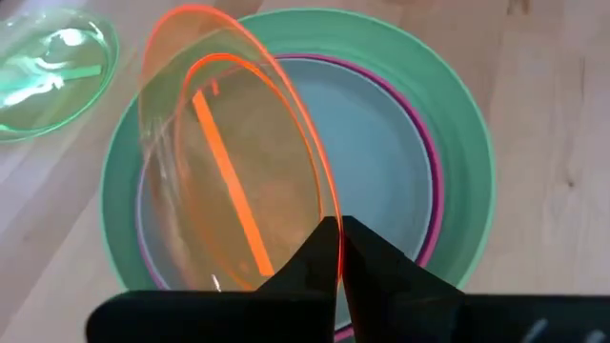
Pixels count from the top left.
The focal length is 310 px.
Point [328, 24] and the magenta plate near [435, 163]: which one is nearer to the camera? The magenta plate near [435, 163]
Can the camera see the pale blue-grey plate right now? Yes
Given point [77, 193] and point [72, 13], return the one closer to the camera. Point [77, 193]
